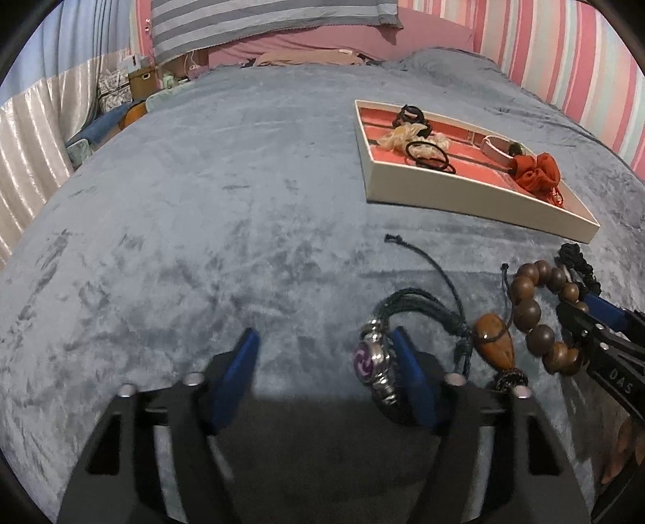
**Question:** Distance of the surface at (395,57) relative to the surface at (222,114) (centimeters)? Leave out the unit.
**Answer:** 159.7

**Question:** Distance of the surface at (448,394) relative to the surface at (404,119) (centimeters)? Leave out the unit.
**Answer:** 32.1

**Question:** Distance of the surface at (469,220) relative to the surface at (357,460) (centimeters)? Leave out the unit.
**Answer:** 19.5

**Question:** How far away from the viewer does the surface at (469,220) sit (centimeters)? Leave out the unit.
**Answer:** 18.5

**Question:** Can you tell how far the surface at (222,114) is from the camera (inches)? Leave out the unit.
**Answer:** 15.2

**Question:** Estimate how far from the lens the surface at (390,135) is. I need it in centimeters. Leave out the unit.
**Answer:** 26.8

